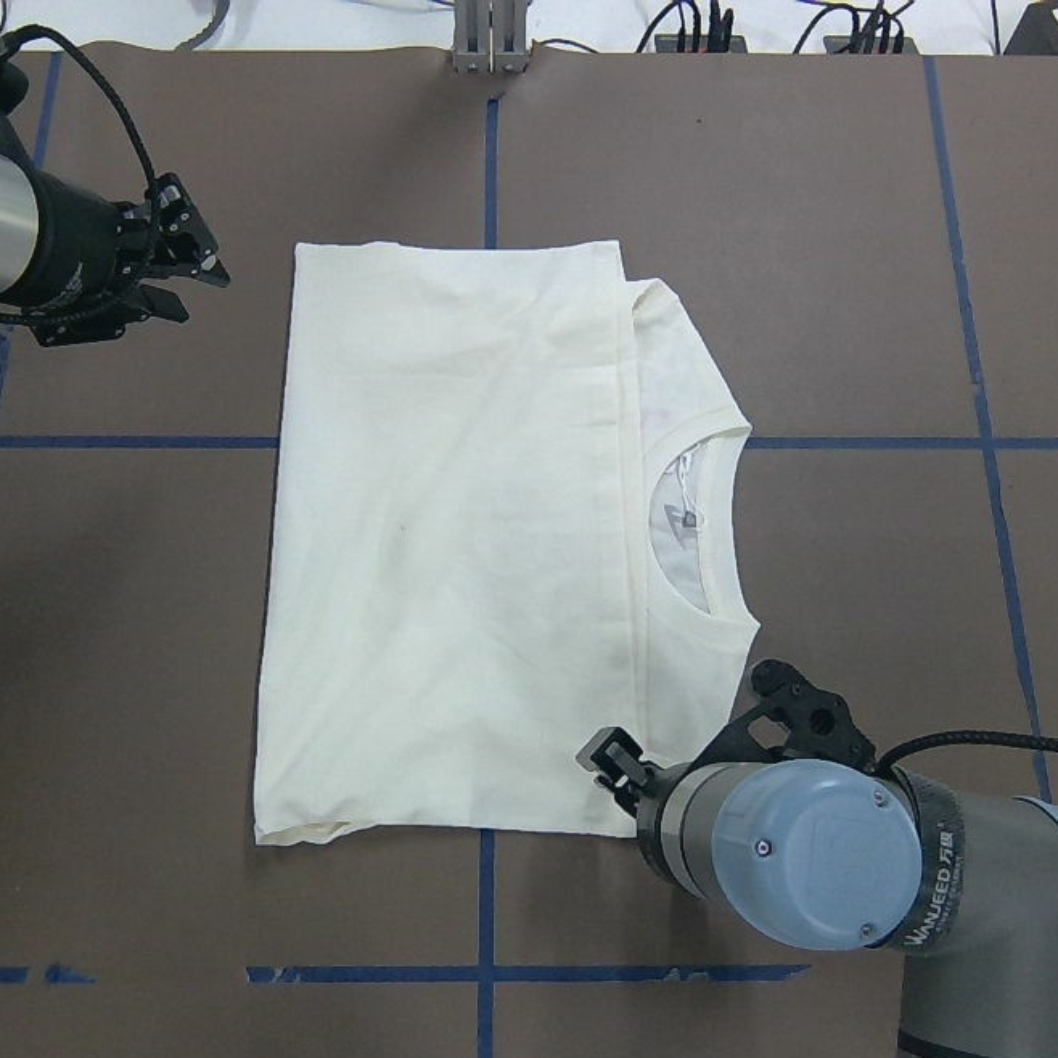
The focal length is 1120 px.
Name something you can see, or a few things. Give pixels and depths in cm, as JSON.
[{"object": "grey aluminium frame post", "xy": [489, 36], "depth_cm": 99.4}]
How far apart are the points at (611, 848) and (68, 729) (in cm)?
40.1
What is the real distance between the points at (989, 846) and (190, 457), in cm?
65.1
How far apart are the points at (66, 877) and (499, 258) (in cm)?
58.9
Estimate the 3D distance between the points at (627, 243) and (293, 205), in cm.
29.2
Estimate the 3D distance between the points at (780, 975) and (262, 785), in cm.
37.5
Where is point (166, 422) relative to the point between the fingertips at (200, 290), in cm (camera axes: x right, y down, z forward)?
-6.5, 7.1, 13.6
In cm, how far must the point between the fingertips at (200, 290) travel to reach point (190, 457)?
16.8
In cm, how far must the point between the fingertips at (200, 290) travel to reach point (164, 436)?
17.0
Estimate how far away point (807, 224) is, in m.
0.979
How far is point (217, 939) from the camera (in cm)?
76.4
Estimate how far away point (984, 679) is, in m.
0.831
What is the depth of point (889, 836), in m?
0.461
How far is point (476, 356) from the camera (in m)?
0.904
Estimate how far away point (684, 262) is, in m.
0.969
